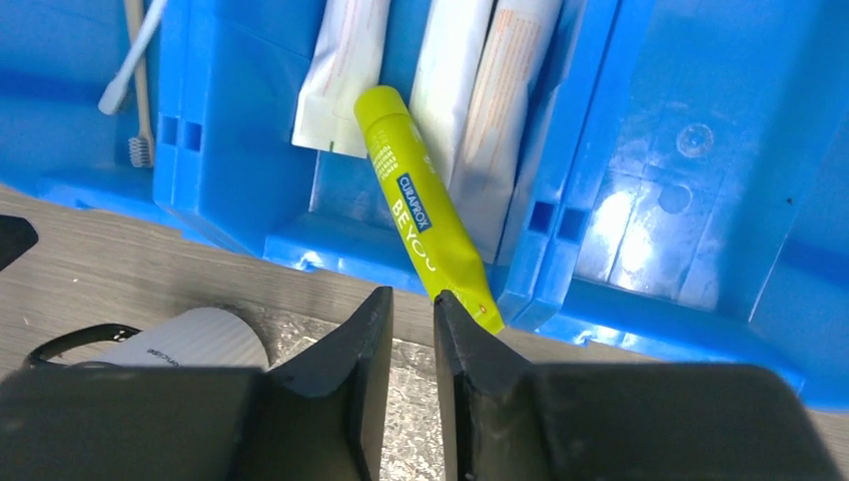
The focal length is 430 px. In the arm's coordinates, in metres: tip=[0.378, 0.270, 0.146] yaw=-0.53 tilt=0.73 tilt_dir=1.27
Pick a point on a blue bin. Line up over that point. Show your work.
Blue bin: pixel (339, 256)
Where the gripper would land: (434, 266)
Error right in the image ≈ -0.055 m
Error up in the image ≈ -0.002 m
Image right, in the arm's axes = (cos(yaw), sin(yaw)) = (cos(-0.53), sin(-0.53)) = (0.863, -0.506)
Image up, in the arm's axes = (-sin(yaw), cos(yaw)) = (0.506, 0.863)
Move = error right * image right + error up * image up = -0.055 * (0.863, -0.506) + (-0.002) * (0.506, 0.863) = (-0.048, 0.026) m
Goal = tip + move = (0.378, 0.270) + (-0.048, 0.026) = (0.330, 0.296) m
Length of the move = sqrt((-0.048)^2 + 0.026^2) = 0.055 m
Lined up to begin with (within 0.02 m)? 0.055 >= 0.02, so no
